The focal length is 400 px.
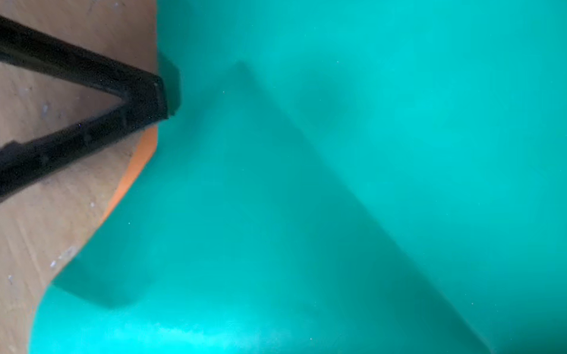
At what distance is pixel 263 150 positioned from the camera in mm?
133

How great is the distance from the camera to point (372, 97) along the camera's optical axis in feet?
0.39

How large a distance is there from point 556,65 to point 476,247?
4.9 cm

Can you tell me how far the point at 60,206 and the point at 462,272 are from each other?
0.548 ft

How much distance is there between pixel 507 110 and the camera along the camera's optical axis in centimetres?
10.0

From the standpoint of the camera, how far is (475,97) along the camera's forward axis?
0.11 m

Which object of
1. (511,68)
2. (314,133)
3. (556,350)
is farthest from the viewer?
(314,133)

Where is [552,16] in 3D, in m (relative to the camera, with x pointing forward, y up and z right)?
(0.102, 0.040, 0.073)

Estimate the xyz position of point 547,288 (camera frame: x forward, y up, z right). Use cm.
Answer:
(8.6, -2.4, 6.2)

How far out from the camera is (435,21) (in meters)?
0.12

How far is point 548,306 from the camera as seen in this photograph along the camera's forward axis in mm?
85

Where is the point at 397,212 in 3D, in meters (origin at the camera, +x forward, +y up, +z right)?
(0.106, -0.009, 0.032)

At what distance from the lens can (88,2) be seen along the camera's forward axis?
22.6 centimetres

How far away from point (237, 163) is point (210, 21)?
63 mm

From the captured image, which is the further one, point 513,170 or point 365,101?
point 365,101

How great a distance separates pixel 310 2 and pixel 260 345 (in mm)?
108

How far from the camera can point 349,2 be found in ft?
0.44

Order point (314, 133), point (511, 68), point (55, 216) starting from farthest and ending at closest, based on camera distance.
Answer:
1. point (55, 216)
2. point (314, 133)
3. point (511, 68)

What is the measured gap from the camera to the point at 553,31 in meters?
0.10

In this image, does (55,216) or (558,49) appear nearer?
(558,49)

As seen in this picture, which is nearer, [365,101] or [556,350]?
[556,350]

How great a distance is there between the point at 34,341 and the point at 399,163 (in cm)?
14.9
